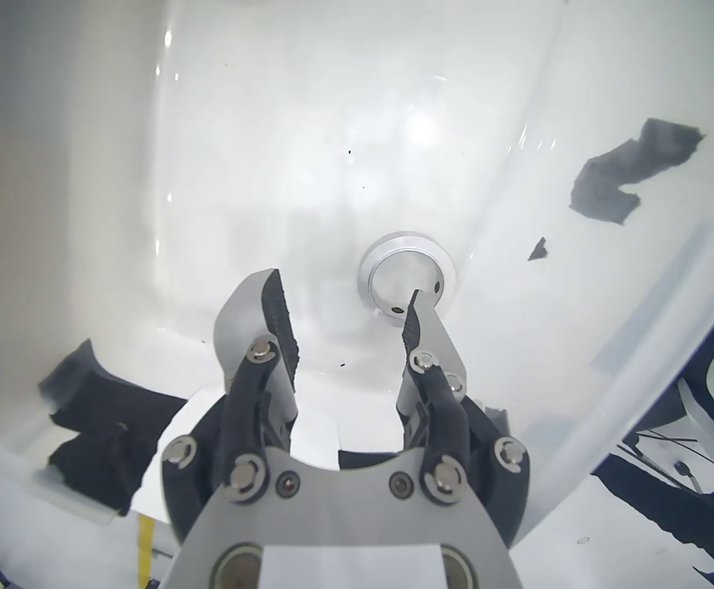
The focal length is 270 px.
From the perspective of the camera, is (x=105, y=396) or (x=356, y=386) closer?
(x=105, y=396)

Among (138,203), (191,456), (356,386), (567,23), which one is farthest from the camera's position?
(356,386)

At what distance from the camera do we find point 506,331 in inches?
6.29

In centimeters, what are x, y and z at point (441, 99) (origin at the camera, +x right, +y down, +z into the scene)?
(4.3, -8.9, 11.6)

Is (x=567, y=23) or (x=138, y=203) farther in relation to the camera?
(x=138, y=203)

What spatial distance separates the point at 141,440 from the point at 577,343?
0.243 meters

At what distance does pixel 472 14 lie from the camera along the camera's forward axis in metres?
0.103

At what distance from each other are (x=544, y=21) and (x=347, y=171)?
0.106m

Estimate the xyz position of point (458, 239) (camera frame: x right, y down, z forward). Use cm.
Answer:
(6.0, -3.1, 14.1)

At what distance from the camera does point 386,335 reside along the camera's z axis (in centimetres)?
16.6

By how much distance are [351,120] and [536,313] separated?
0.480 feet

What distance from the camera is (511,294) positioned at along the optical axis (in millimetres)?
150

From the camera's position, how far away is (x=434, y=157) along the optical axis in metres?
0.126

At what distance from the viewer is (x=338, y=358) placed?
0.571ft

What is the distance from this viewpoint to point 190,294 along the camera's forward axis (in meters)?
0.162

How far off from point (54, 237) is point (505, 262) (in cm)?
24.0

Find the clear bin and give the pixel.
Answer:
(334, 140)

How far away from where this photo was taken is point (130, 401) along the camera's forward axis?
0.419ft

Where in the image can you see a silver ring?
[407, 241]
